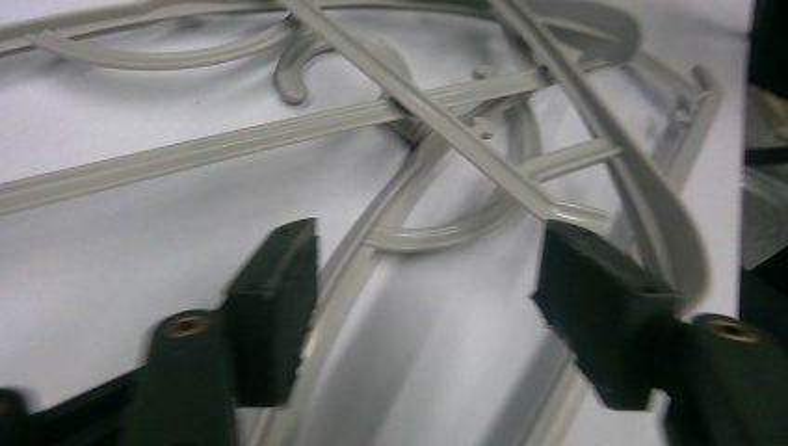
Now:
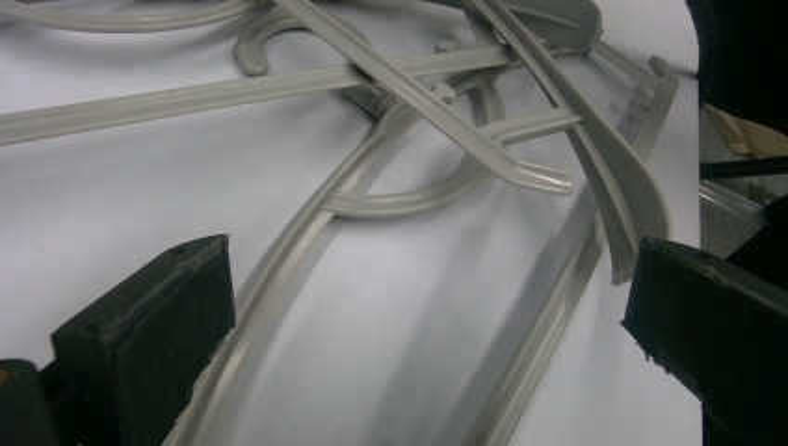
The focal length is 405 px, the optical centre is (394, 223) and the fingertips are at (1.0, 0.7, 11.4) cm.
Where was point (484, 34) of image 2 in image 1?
[519, 52]
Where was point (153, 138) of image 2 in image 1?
[202, 173]
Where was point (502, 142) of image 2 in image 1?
[540, 179]
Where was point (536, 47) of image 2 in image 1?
[574, 70]
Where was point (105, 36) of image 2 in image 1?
[153, 69]
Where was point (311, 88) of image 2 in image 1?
[354, 124]
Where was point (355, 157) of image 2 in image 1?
[395, 189]
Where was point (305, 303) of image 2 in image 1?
[348, 337]
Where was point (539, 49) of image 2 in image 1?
[577, 72]
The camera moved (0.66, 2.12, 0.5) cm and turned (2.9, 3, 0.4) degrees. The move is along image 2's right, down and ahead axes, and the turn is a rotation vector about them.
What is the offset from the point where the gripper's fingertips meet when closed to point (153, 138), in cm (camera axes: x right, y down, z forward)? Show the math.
Match in image 1: (202, 173)
Lens distortion: small
With the camera's turn undone = (202, 173) rotated by (-2.9, -3, -0.4) degrees = (176, 194)
Shift in y = 194 - 138 = 56 px
Pixels from centre = 194 - 223 = -29 px
Depth = (focal length * move down - pixels from centre * move ahead) / shift = (405 * 2.12 - (-29) * 0.5) / 56 = (858.6 - (-14.5)) / 56 = 873.1 / 56 = 15.6 cm
Right of the camera = (x - centre x) * depth / focal length = (153 - 394) * 15.6 / 405 = -9.3 cm
Down from the camera = (y - centre y) * depth / focal length = (138 - 223) * 15.6 / 405 = -3.3 cm
Offset = (right, down, depth) - fingertips = (-9.3, -3.3, 15.6) - (1.0, 0.7, 11.4) = (-10.3, -4.0, 4.2) cm
Is that point where the fingertips would close? no
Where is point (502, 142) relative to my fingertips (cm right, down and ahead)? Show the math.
Match in image 1: (540, 179)
Lens distortion: small
With the camera's turn undone = (540, 179) rotated by (-2.9, -3, -0.4) degrees = (516, 199)
Shift in y = 199 - 142 = 57 px
Pixels from centre = 199 - 223 = -24 px
Depth = (focal length * move down - pixels from centre * move ahead) / shift = (405 * 2.12 - (-24) * 0.5) / 57 = (858.6 - (-12)) / 57 = 870.6 / 57 = 15.3 cm
Right of the camera = (x - centre x) * depth / focal length = (502 - 394) * 15.3 / 405 = 4.1 cm
Down from the camera = (y - centre y) * depth / focal length = (142 - 223) * 15.3 / 405 = -3.1 cm
Offset = (right, down, depth) - fingertips = (4.1, -3.1, 15.3) - (1.0, 0.7, 11.4) = (3.1, -3.8, 3.9) cm
Is that point where the fingertips would close? no
